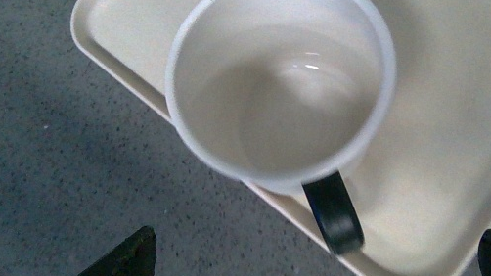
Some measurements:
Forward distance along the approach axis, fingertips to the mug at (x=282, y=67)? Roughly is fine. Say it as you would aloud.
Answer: six inches
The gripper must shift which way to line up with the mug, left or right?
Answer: left
